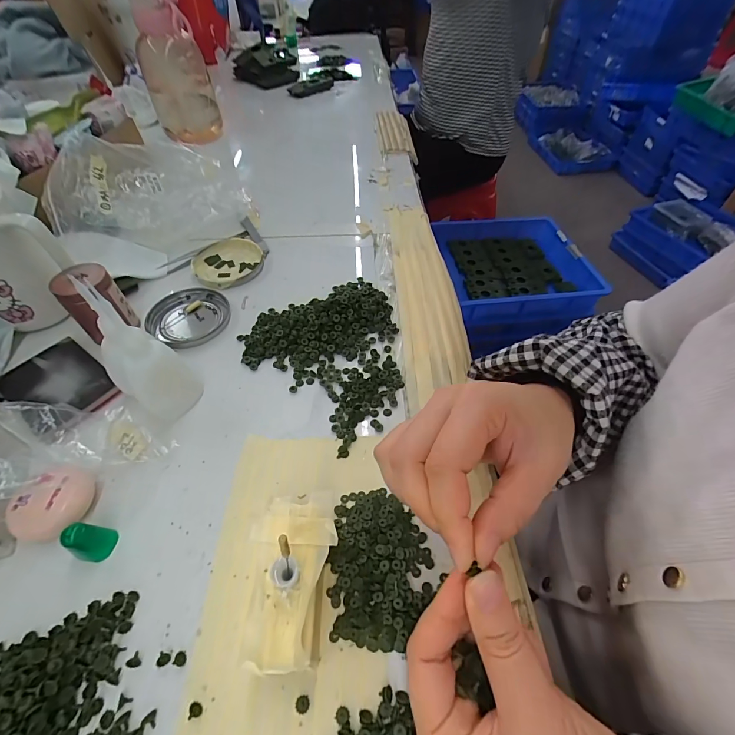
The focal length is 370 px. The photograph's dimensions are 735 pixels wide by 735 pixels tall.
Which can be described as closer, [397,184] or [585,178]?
[397,184]

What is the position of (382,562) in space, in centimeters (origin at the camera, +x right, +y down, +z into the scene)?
(0.9, 12.3, 23.0)

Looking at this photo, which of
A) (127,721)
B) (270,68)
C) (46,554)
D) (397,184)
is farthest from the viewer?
(270,68)

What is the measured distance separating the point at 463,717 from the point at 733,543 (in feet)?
0.477

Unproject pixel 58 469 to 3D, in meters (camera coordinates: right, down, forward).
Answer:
(-0.211, 0.069, 0.250)

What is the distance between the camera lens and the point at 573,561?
286mm

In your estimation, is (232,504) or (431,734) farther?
(232,504)

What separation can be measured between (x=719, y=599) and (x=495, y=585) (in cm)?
10.9

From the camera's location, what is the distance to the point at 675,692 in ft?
0.570

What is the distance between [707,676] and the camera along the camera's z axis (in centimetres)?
16.3

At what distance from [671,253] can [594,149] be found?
1.100 m

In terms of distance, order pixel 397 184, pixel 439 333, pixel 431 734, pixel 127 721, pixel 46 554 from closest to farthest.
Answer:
pixel 431 734 → pixel 127 721 → pixel 46 554 → pixel 439 333 → pixel 397 184

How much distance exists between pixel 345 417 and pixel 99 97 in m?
0.559

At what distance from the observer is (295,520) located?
219mm

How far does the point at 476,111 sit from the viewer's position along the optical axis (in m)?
1.131

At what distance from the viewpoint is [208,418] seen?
0.984 feet

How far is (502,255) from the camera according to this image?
1074mm

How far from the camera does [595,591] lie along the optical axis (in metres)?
0.264

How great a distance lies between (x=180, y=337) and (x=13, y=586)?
21.4 cm

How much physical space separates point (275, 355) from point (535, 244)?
40.75 inches

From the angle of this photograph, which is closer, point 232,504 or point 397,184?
point 232,504

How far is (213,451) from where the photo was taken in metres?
0.284

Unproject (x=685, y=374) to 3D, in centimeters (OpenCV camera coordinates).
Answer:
(18.5, 0.4, 21.3)
